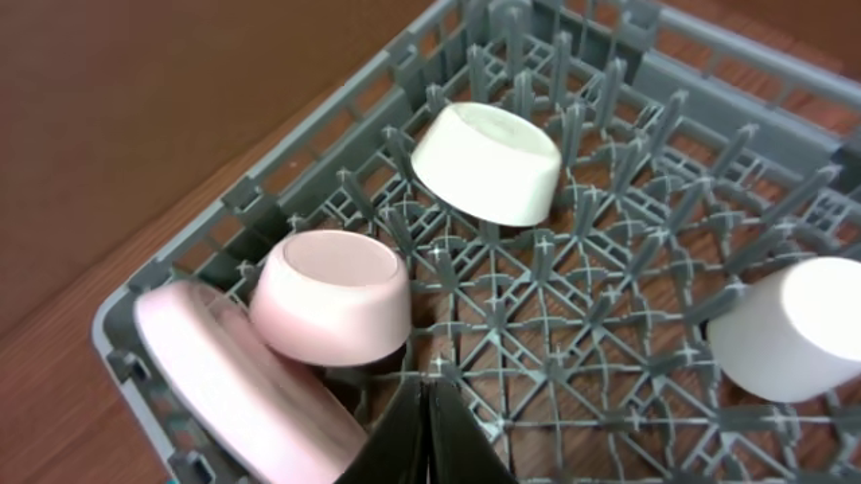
Which is the more faraway one, the pinkish bowl at (330, 296) or the pale plate at (230, 390)? Answer: The farther one is the pinkish bowl.
How wide do my fingers need to spread to hold the pinkish bowl at (330, 296)? Roughly is fine. Answer: Around 106 millimetres, I'd say.
How wide does the small white bowl at (487, 160) measure? Roughly is fine. Answer: Around 103 millimetres across.
At what distance from the camera does the grey rack at (242, 202) appear? Roughly is fine. Answer: Close to 361 millimetres.
Estimate the real-world distance between the white cup at (794, 330) and the grey rack at (242, 202). Roughly is fine. Answer: I'd say 378 millimetres.
What is the true 3D distance from the pinkish bowl at (330, 296) to the small white bowl at (487, 160)? Roughly is fine. Answer: About 138 millimetres apart.
Tell me the distance from the viewpoint to the white cup at (794, 330). Roughly is fine. Answer: I'd estimate 226 millimetres.
